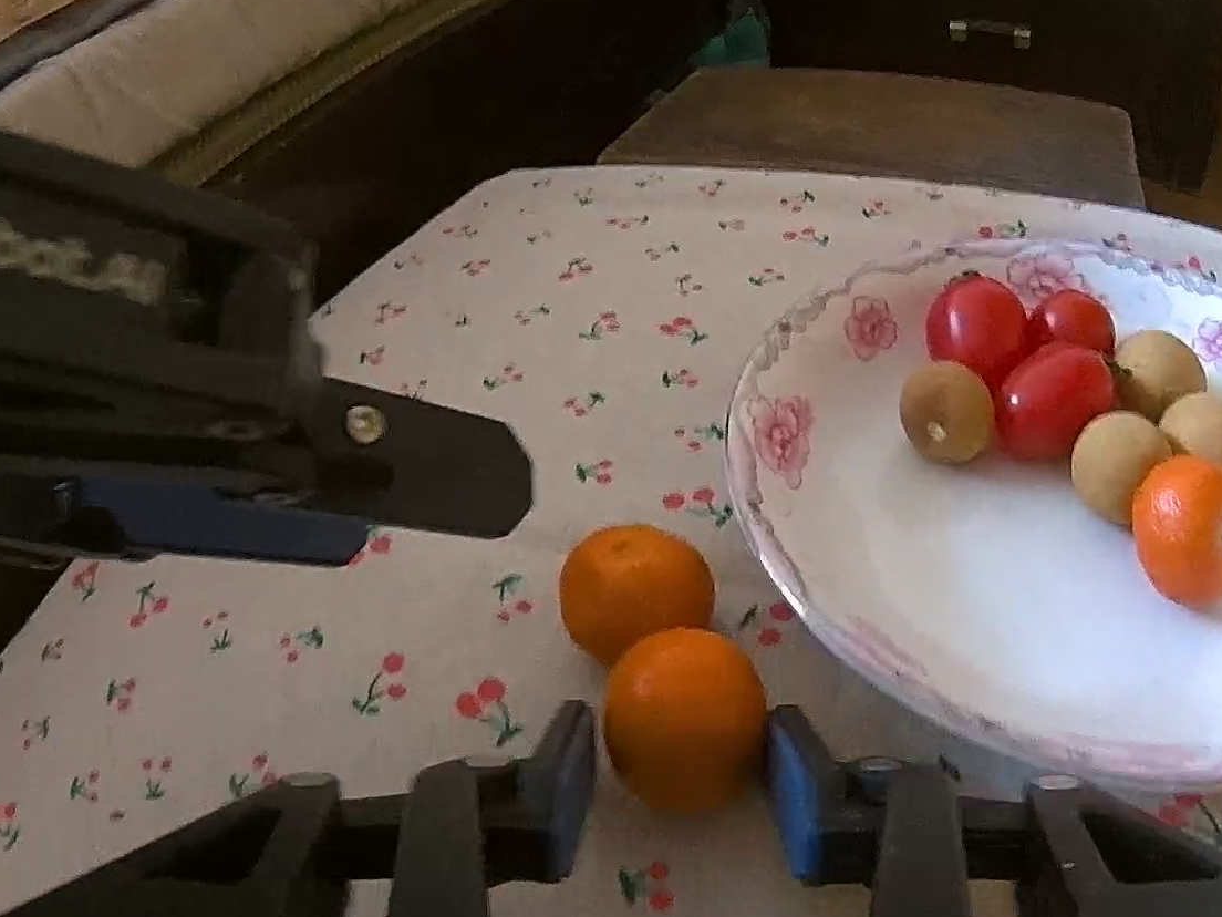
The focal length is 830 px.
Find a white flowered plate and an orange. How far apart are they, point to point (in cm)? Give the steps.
White flowered plate: at (972, 590), depth ≈ 18.2 cm
Orange: at (682, 700), depth ≈ 13.0 cm
Gap in the image plane ≈ 6.9 cm
Depth gap = 18.2 - 13.0 = 5.2 cm
Distance = √(gap in the image plane² + depth gap²) = √(6.9² + 5.2²) = 8.6 cm
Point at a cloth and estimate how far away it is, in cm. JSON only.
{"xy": [597, 310], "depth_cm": 29.1}
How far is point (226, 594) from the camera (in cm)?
21.4
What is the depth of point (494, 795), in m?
0.098
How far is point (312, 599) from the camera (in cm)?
21.0
